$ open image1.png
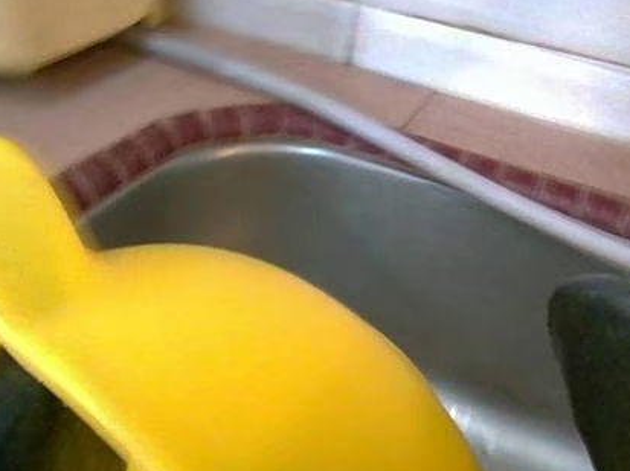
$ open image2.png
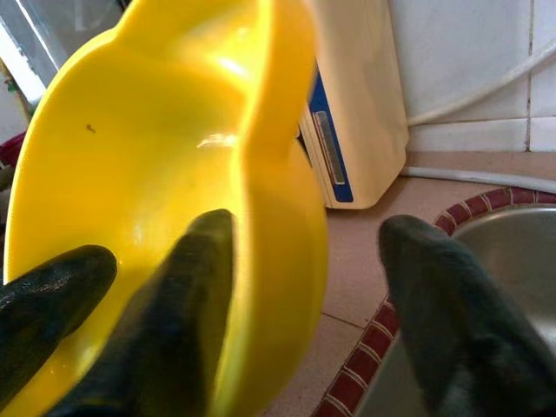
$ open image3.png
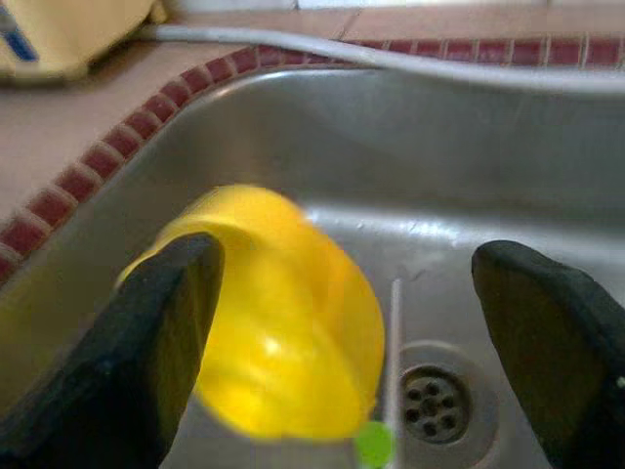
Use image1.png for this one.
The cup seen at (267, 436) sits 0.066 m from the camera.
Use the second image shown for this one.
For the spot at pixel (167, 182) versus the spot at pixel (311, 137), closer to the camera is the spot at pixel (167, 182).
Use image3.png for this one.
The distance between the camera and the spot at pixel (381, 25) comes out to 0.296 m.
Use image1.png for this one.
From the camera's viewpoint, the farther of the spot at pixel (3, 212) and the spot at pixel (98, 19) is the spot at pixel (98, 19).
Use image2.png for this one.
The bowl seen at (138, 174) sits 0.134 m from the camera.
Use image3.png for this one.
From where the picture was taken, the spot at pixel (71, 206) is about 0.201 m away.
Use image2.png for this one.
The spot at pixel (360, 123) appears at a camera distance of 0.291 m.
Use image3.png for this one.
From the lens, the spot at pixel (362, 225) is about 0.342 m away.
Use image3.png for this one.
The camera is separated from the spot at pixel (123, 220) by 0.227 m.
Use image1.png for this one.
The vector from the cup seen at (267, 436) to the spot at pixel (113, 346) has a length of 0.019 m.
